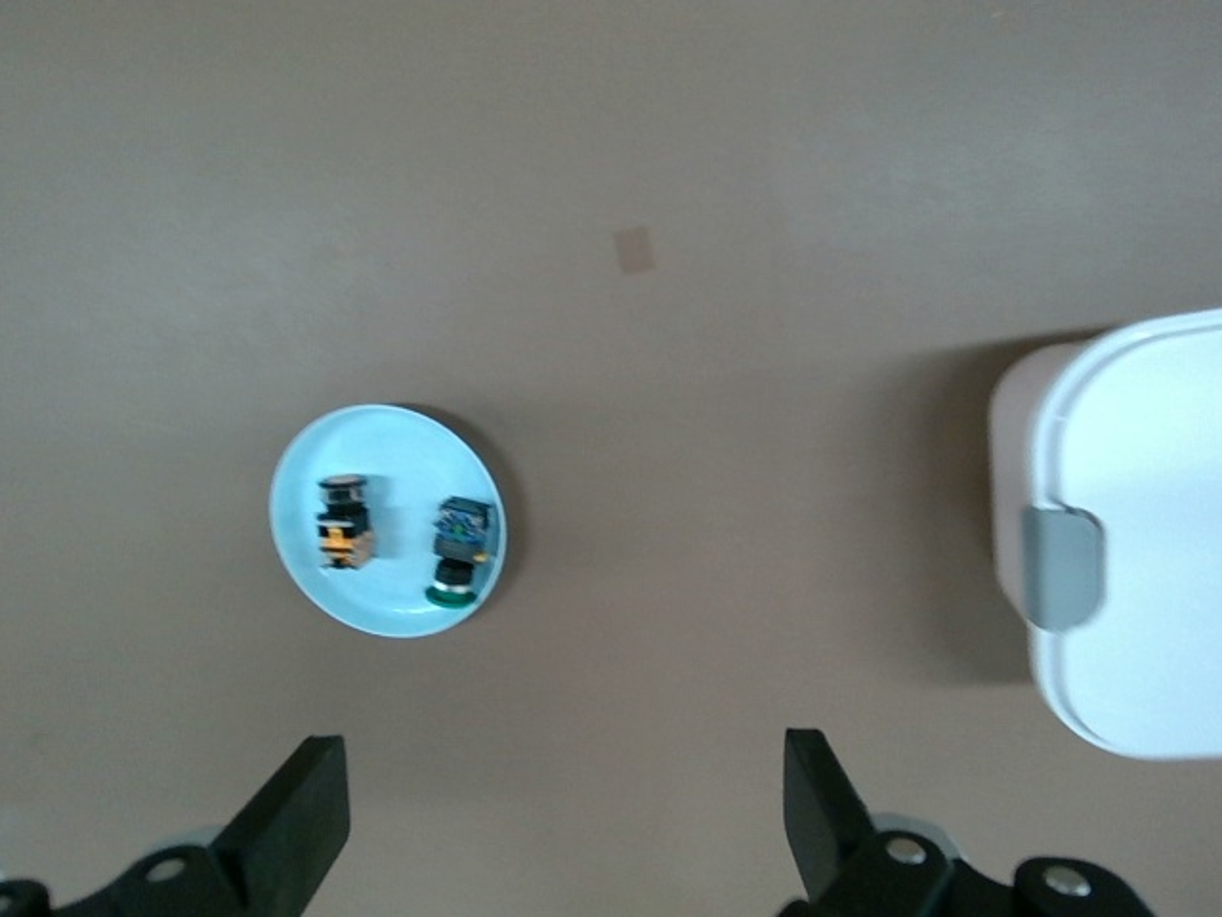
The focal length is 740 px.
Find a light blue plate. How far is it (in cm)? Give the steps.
Position in the image: (413, 459)
Edges: (280, 466), (496, 575)
Apparent size = sqrt((496 - 280)^2 + (575 - 466)^2) = 242 px
Actual size ≈ 18.5 cm
Depth = focal length * actual size / apparent size = 740 * 18.5 / 242 = 56.6 cm
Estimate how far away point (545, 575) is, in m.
0.576
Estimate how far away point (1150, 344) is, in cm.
34.4
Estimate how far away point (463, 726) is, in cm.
61.5
